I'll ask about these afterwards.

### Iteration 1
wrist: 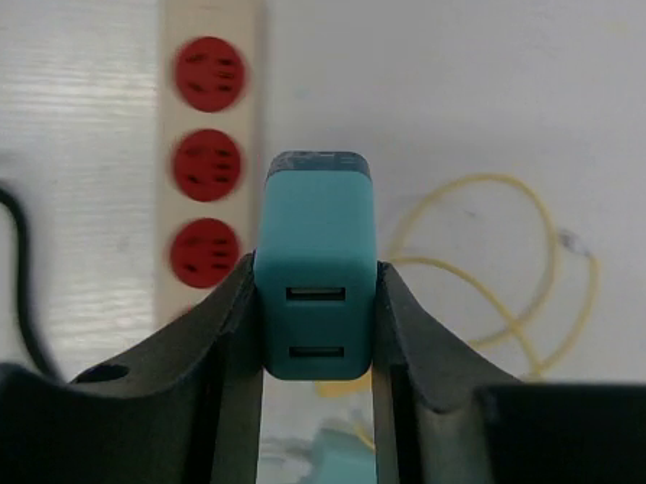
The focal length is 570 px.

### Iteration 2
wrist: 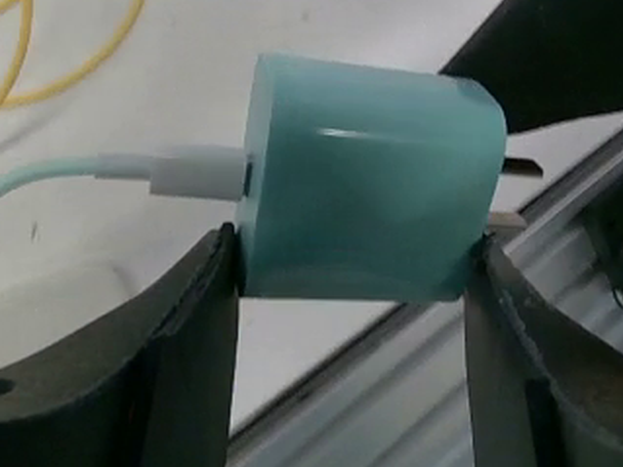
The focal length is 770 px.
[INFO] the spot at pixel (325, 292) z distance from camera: 14.0 centimeters.
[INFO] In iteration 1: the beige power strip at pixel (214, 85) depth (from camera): 27.7 centimeters.
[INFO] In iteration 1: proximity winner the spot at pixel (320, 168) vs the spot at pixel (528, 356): The spot at pixel (320, 168).
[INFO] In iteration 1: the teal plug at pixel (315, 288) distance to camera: 12.1 centimeters.
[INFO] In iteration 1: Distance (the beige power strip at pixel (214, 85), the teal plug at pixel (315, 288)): 18.5 centimeters.
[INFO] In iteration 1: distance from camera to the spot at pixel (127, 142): 30.4 centimeters.
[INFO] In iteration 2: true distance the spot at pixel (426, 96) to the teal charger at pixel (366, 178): 1.8 centimeters.
